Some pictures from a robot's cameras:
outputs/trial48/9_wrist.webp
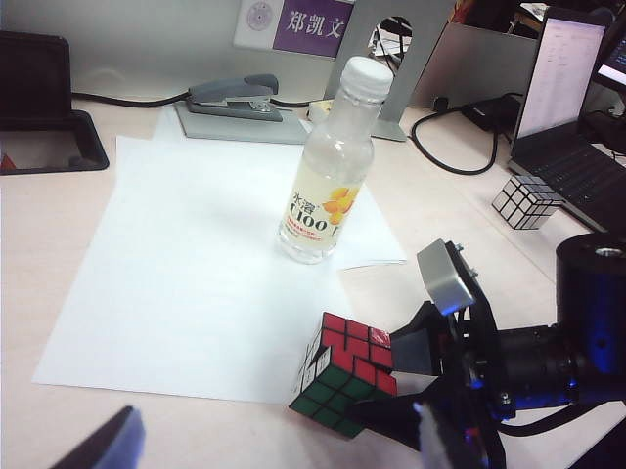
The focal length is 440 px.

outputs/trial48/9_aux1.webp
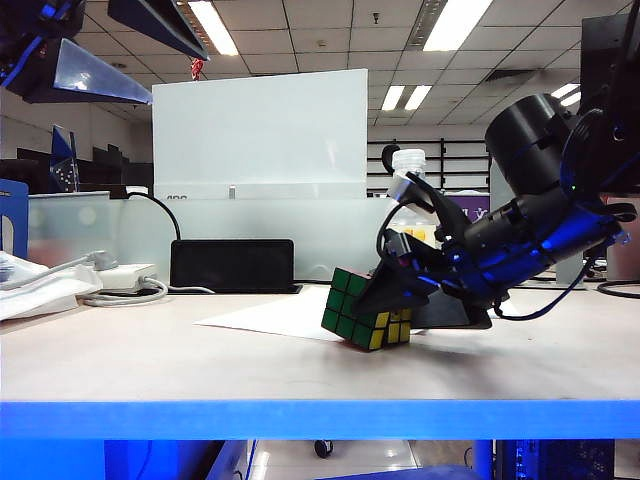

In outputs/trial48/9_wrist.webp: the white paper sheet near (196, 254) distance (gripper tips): 347 millimeters
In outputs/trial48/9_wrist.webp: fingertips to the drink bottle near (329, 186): 316 millimeters
